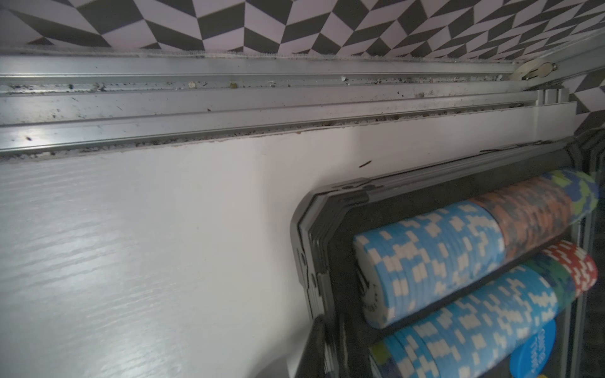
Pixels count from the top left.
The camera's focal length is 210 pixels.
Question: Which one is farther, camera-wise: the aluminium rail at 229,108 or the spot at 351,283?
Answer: aluminium rail at 229,108

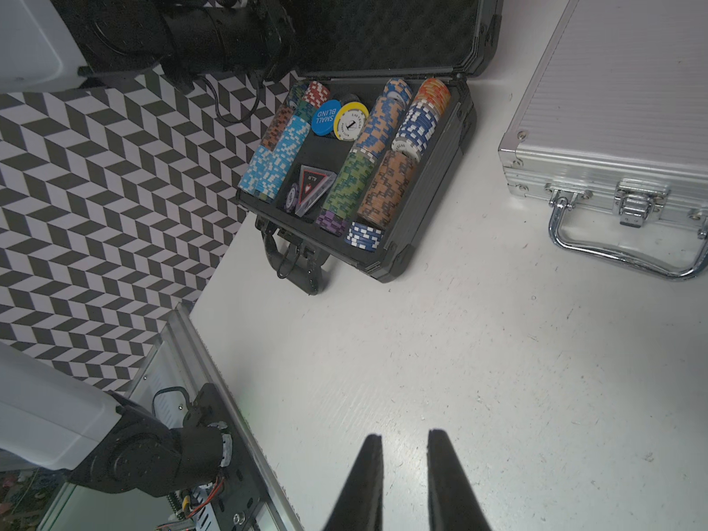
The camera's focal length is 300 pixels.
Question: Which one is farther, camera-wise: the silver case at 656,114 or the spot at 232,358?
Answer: spot at 232,358

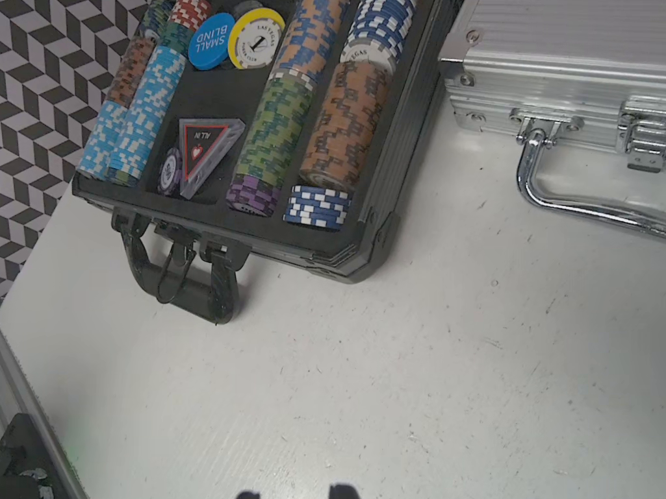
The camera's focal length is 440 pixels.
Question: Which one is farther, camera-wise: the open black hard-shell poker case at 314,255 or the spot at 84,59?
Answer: spot at 84,59

